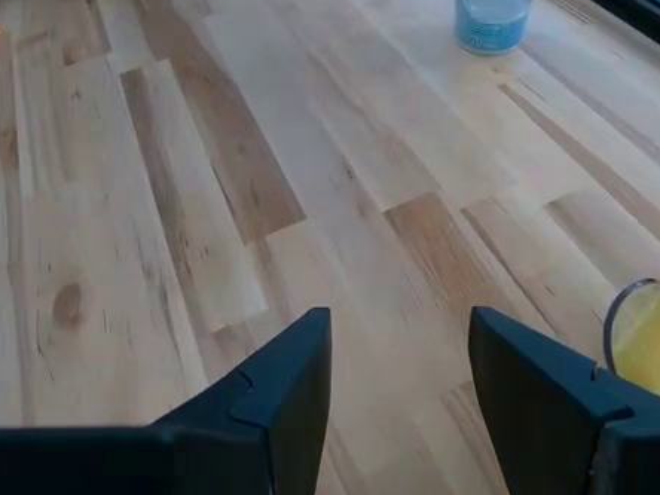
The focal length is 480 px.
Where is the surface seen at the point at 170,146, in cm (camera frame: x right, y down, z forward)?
(-12.0, -7.6, 37.2)

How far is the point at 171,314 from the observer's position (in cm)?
28.8

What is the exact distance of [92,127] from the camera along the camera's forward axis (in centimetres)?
39.7

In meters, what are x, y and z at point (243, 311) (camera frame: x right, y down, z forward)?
(-0.049, 0.037, 0.283)

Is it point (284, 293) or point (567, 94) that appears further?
point (567, 94)

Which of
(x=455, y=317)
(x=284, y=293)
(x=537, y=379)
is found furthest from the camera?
(x=284, y=293)

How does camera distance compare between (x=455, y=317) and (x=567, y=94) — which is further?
(x=567, y=94)

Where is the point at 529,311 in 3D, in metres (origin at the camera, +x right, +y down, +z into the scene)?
(0.110, 0.035, 0.258)

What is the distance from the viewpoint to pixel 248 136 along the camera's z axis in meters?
0.368

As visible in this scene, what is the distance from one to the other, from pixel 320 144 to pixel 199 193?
0.302 ft

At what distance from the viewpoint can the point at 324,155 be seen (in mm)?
347

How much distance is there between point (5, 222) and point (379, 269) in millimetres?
263

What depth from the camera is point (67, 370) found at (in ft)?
0.904

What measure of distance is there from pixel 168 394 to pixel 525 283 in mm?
204

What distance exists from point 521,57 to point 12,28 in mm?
493

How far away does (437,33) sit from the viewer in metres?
0.415

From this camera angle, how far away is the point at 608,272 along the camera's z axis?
26.5cm

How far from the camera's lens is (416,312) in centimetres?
26.7

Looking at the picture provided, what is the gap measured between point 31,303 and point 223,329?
12.5 centimetres

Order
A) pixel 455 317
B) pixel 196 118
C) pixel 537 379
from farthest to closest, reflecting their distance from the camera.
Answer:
pixel 196 118
pixel 455 317
pixel 537 379

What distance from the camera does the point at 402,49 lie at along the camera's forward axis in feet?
1.336

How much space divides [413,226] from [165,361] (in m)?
0.164

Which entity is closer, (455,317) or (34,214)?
(455,317)
